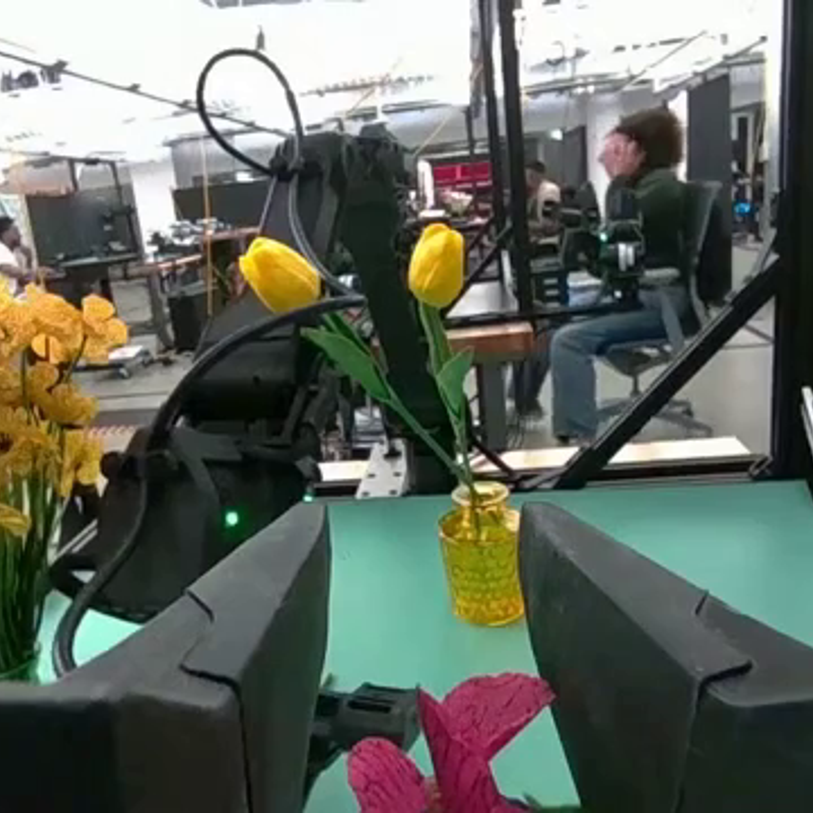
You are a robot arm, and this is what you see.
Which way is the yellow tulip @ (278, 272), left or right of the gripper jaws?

left

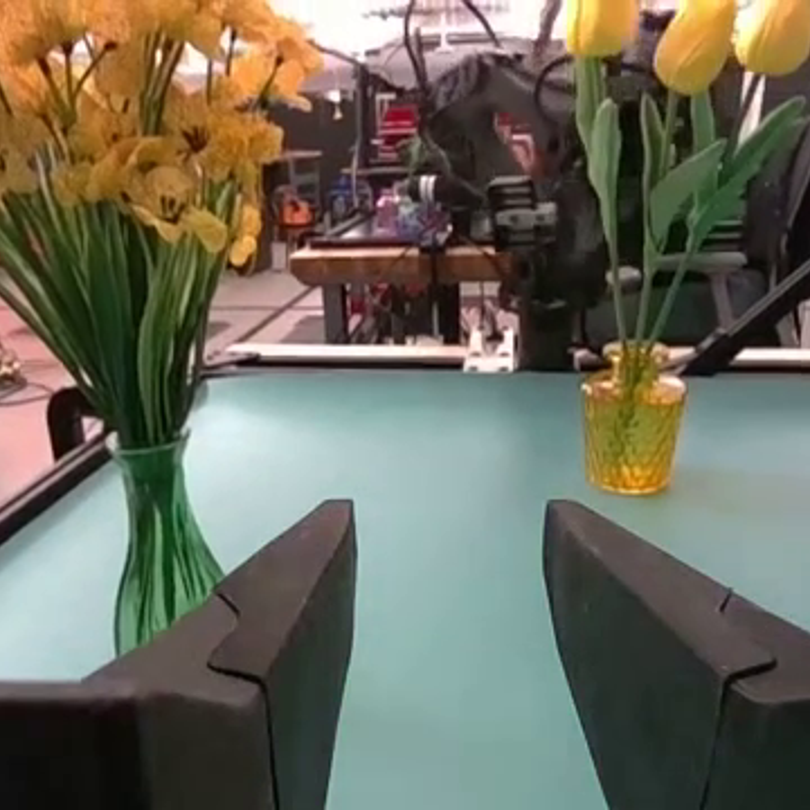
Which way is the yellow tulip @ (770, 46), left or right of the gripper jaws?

right

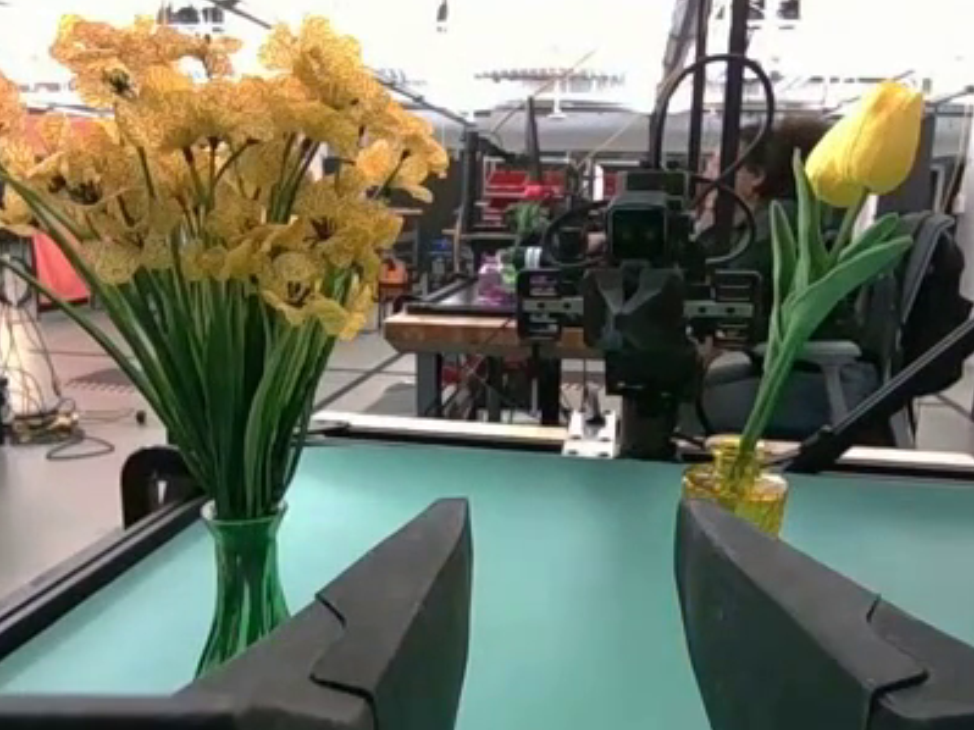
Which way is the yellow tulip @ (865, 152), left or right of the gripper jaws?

right

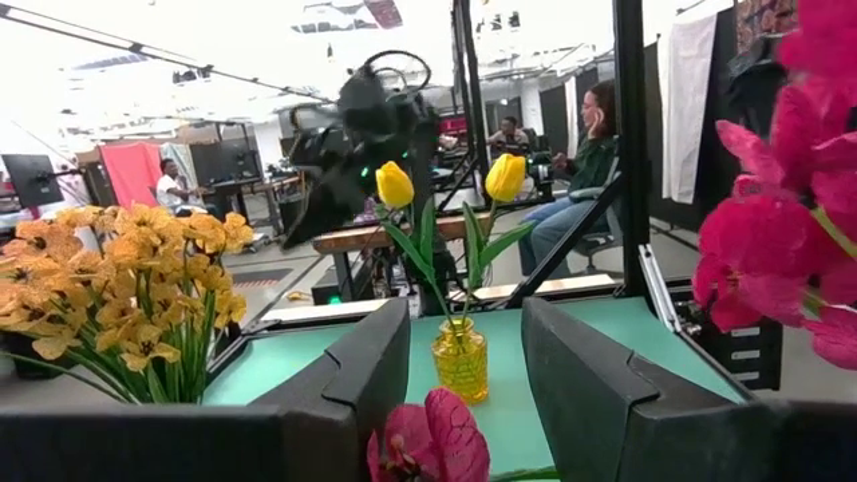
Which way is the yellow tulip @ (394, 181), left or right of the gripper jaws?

left

